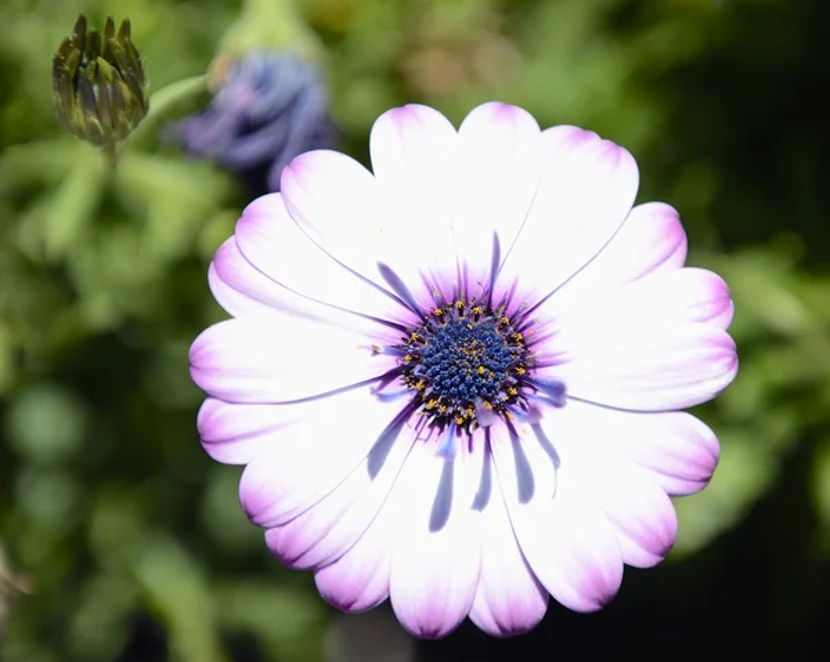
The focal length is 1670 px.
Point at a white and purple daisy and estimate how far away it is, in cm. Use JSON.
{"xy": [464, 369], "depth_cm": 19.2}
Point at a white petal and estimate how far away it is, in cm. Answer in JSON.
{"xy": [281, 360], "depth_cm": 18.2}
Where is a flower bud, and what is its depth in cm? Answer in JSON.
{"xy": [260, 116], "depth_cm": 21.8}
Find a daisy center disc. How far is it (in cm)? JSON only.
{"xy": [465, 365], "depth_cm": 19.2}
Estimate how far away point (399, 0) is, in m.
0.294
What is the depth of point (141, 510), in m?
0.262
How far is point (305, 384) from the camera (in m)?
0.183
